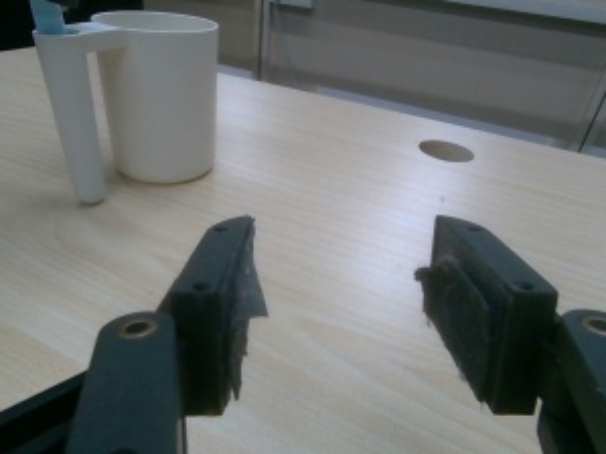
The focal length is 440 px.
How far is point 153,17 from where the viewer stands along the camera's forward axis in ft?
0.980

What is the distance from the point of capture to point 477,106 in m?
1.522

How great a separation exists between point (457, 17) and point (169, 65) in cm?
140.5

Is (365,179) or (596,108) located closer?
(365,179)

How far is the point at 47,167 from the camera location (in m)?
0.300

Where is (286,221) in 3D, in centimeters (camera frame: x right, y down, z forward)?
(-1.0, -0.3, 27.1)

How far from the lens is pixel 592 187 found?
1.182 feet

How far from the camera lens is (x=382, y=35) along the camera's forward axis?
150.7 cm

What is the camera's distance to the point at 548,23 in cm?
131.2

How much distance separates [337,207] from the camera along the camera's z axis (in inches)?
11.49

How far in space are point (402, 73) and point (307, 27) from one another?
0.384 m

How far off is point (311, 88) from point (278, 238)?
156.1 centimetres

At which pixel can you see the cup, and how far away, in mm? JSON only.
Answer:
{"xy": [157, 94], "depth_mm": 256}

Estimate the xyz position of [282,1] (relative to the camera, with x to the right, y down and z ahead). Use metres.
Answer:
(-0.070, -0.790, 1.522)

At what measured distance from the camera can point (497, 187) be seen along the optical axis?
343 mm

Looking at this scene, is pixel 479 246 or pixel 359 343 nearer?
pixel 479 246

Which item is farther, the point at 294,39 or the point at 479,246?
the point at 294,39

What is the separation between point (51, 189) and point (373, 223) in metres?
0.205
